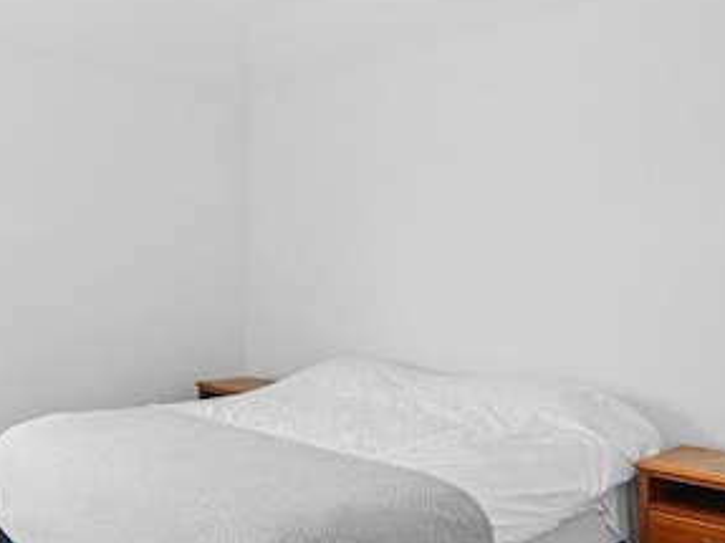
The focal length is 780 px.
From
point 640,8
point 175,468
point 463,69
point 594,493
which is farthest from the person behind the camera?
point 463,69

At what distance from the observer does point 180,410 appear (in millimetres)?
3275

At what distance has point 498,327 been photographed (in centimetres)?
386

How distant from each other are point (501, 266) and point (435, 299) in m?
0.42

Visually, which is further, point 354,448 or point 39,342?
point 39,342

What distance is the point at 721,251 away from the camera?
319cm

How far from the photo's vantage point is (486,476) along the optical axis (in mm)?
2475

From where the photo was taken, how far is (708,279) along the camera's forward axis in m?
3.22

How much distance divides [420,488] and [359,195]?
2.54 metres

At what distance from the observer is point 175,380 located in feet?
15.6

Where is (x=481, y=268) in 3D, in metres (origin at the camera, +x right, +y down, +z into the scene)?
(0.57, -0.01, 3.94)

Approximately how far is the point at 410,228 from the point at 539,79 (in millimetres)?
989

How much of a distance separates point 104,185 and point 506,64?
2279 mm

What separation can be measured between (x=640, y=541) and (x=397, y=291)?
182cm

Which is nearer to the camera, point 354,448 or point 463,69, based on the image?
point 354,448

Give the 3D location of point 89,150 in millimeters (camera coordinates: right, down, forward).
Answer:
(-1560, -687, 4340)

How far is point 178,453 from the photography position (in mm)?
2463

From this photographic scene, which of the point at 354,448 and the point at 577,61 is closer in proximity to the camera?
the point at 354,448

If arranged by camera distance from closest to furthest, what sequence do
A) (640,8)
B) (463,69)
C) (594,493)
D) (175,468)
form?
(175,468)
(594,493)
(640,8)
(463,69)

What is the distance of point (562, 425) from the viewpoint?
10.0 ft

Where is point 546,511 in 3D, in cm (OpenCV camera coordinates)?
(57, 76, 251)

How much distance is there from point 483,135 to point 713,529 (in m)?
2.05

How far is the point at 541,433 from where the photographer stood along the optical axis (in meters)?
3.04
